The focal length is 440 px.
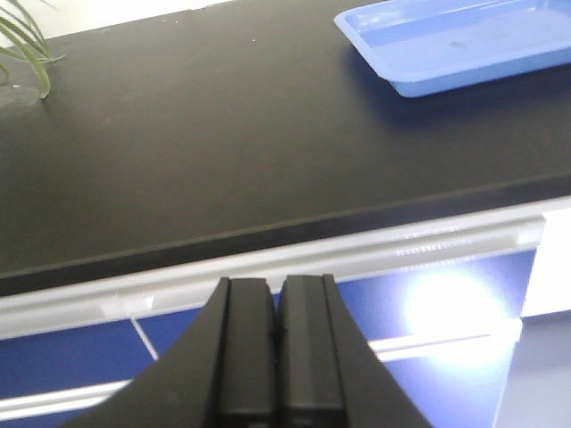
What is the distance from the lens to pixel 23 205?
41.2 centimetres

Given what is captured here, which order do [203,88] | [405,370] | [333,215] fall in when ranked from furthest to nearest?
[203,88] > [405,370] > [333,215]

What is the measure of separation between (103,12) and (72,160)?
0.569 m

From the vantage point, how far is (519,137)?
35.1 centimetres

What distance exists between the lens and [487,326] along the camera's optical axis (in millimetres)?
462

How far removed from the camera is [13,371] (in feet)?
1.500

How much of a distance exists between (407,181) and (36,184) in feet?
1.178

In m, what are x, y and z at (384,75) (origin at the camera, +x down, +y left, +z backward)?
(-0.116, -0.101, -0.421)

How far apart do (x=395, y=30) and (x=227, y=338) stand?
1.891ft

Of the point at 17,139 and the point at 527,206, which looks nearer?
the point at 527,206

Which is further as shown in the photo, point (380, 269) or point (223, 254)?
point (380, 269)

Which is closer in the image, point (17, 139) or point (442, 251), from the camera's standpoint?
point (442, 251)

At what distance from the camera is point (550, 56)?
0.406 m

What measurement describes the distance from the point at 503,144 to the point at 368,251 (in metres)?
0.138

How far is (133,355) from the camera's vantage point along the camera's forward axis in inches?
17.91

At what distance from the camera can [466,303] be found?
435mm

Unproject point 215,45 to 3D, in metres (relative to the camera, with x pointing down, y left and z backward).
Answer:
(-0.235, 0.098, -0.681)

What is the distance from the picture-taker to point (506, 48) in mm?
483

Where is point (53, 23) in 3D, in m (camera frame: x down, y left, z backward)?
(-0.359, 0.469, -0.906)

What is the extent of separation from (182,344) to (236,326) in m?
0.015

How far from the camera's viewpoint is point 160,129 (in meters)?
0.485

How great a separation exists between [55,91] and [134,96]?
16.2 cm

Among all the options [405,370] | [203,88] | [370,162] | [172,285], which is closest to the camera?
[370,162]
